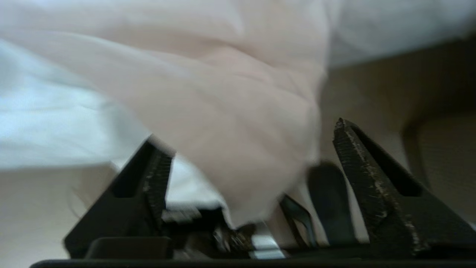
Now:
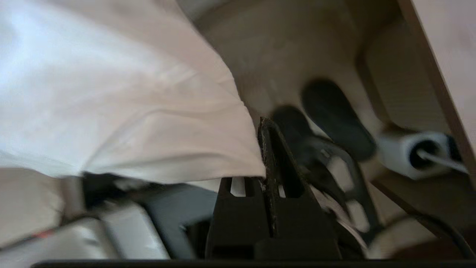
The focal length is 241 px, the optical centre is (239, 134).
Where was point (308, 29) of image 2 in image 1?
[364, 96]
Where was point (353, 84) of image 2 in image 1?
[398, 155]
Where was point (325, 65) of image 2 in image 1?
[374, 132]
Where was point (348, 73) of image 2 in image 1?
[394, 143]
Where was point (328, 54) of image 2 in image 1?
[378, 122]
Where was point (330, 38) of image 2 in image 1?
[382, 108]
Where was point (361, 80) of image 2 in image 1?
[406, 152]
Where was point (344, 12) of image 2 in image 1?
[401, 87]
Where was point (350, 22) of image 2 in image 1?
[405, 97]
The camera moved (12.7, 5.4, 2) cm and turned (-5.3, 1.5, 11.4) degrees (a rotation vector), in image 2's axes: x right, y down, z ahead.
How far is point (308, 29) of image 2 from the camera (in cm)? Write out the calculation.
Match in image 1: (364, 96)
Lens distortion: small
With the camera's turn undone = (364, 96) rotated by (5.3, -1.5, -11.4) degrees = (347, 50)
Parallax in x = 347 - 308 = 39 px
Pixels from centre = 347 - 239 = 108 px
Depth = (focal length * move right - pixels from centre * move ahead) / parallax = (241 * 12.7 - 108 * 2) / 39 = (3060.7 - 216) / 39 = 2844.7 / 39 = 72.9 cm
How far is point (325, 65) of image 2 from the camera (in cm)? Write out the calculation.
Match in image 1: (374, 132)
Lens distortion: small
With the camera's turn undone = (374, 132) rotated by (5.3, -1.5, -11.4) degrees = (362, 84)
Parallax in x = 362 - 325 = 37 px
Pixels from centre = 362 - 239 = 123 px
Depth = (focal length * move right - pixels from centre * move ahead) / parallax = (241 * 12.7 - 123 * 2) / 37 = (3060.7 - 246) / 37 = 2814.7 / 37 = 76.1 cm
